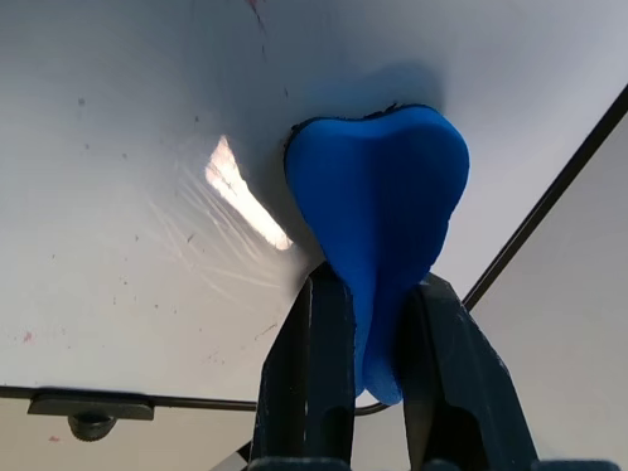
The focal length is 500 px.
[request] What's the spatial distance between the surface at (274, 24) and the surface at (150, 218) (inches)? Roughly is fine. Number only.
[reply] 2
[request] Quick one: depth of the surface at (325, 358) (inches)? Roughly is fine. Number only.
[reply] 3
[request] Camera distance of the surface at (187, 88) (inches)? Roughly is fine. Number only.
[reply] 4
